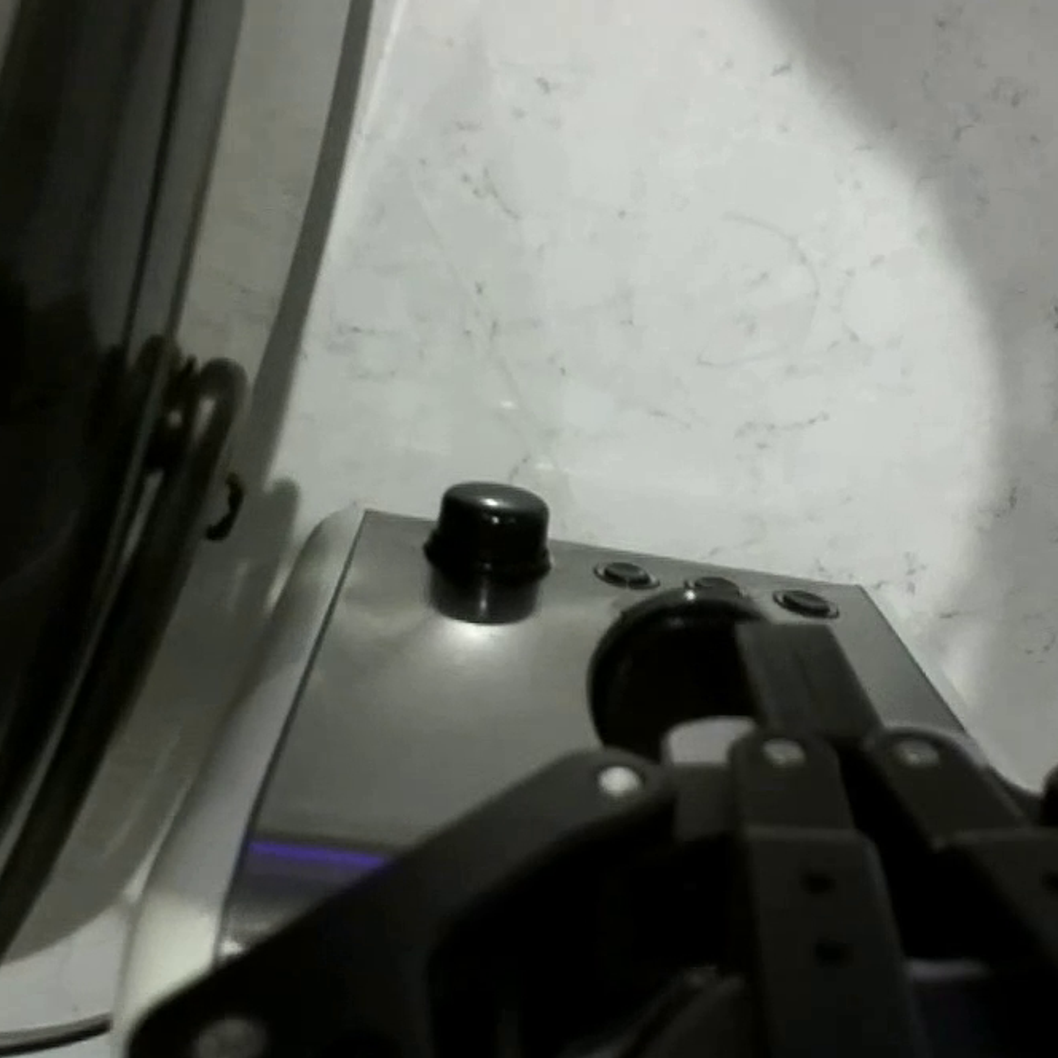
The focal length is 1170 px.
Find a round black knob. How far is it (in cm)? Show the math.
Position in the image: (488, 539)
Opposite edges: (486, 483), (486, 582)
Span in pixels = 582 - 483 = 99 px
Actual span: about 2.3 cm
Distance from the camera = focal length * actual span / span in pixels = 1170 * 2.3 / 99 = 27.2 cm
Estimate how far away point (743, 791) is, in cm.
12.1
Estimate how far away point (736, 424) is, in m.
0.313
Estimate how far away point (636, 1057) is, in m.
0.088
